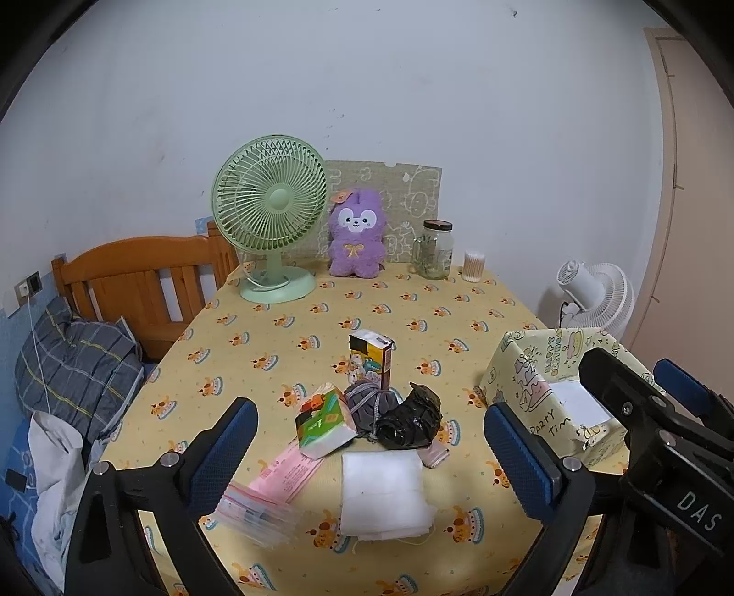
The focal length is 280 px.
1. When the purple plush is the comparison point, does the pink paper at (284, 477) sit closer to the camera or farther from it?
closer
2. As the image shows it, is the black bag at (411, 425) left or right of the pink paper at (284, 477)?
right
3. If the white cloth at (383, 501) stays put, which way does the wooden headboard at (136, 292) go to reach it, right or left?
right
4. From the purple plush at (358, 220), in which camera directions and by how much does the wooden headboard at (136, 292) lie? Left/right, up/down, forward/back please.
left: 75.6 cm; down: 14.1 cm; forward: 7.3 cm
5. Within the camera frame, is the purple plush situated up or down from the white cloth at (383, 501)?
up
6. which direction in depth does the purple plush travel to get to the black bag at (411, 425): farther from the camera or closer to it?
closer
7. In camera depth, does carrying the white cloth at (383, 501) to the purple plush take it farther from the lens or closer to the lens?
farther
8. From what you can see, is the purple plush too wide to fit between fingers opened to 20 cm?
no
